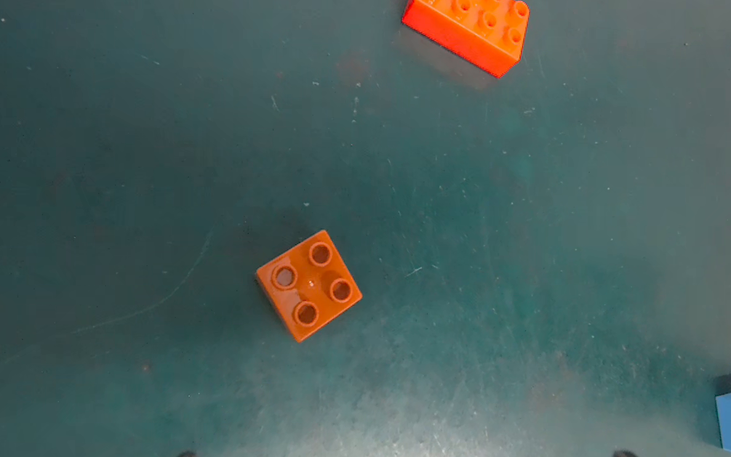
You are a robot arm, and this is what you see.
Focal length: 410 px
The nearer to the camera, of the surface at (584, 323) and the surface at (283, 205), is the surface at (283, 205).
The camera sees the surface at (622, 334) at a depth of twenty-three centimetres.
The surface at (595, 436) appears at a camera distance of twenty-one centimetres.
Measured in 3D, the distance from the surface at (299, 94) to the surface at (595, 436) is twenty-three centimetres.
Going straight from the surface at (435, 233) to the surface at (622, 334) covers thirteen centimetres.
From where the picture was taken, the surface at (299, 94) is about twenty centimetres away.
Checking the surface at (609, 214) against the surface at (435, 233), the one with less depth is the surface at (435, 233).
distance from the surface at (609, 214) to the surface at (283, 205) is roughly nineteen centimetres
